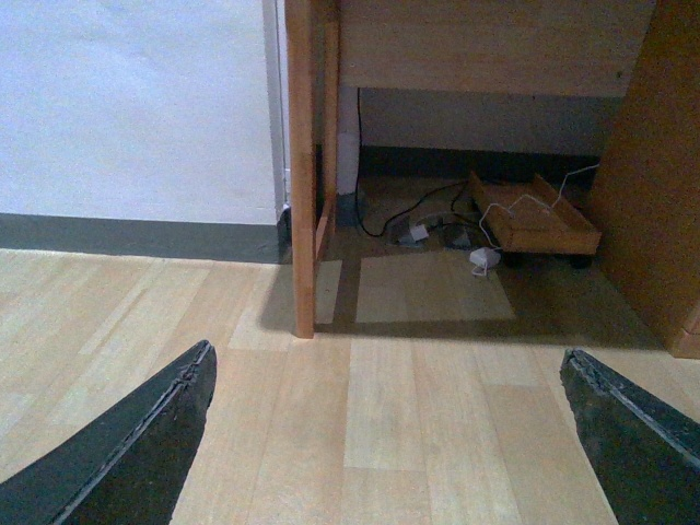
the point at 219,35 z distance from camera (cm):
97.7
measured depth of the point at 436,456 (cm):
65.1
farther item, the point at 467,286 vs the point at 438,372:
point at 467,286
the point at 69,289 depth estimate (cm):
100.8
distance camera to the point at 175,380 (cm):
8.2
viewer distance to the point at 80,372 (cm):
78.5
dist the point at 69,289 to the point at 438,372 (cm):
85.3
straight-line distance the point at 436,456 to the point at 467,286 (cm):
49.0
